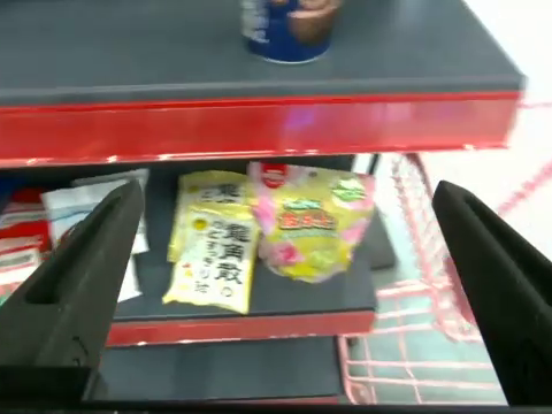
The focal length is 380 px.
Prompt: Which sits further from the lens, pixel (240, 304) or pixel (209, 152)? Answer in JSON.
Response: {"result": "pixel (240, 304)"}

Prompt: How far are pixel (204, 196) and pixel (177, 357) from each other? Report lengths in cm. Answer in JSON.
Response: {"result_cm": 46.0}

Prompt: If I'm looking through this camera, how far away is pixel (177, 357)? Report lengths in cm. Answer in JSON.
Response: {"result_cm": 90.8}

Prompt: please estimate depth for pixel (204, 196)
Report lengths in cm. Answer in JSON.
Response: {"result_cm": 68.1}

